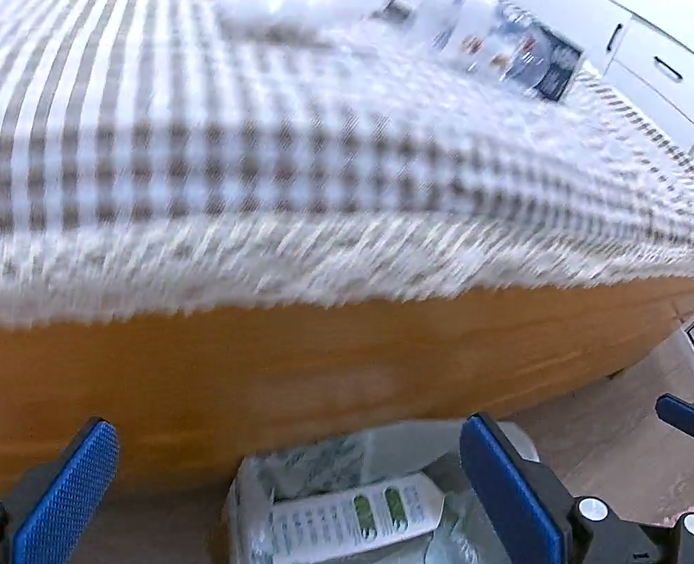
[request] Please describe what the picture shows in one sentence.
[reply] A wrist or hand-held camera with blue-padded gripper fingers looks towards a wooden-sided piece of furniture draped with a checked, fringed cloth, with a lined bin holding a white carton below it.
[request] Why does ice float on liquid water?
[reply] Ice floats because water expands as it freezes, which makes ice less dense than liquid water.
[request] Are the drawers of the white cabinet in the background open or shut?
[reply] They are shut.
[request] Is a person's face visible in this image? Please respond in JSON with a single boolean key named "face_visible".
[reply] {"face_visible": false}
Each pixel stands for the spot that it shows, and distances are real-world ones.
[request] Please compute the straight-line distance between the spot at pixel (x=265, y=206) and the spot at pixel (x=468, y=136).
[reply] Approx. 9.5 cm.
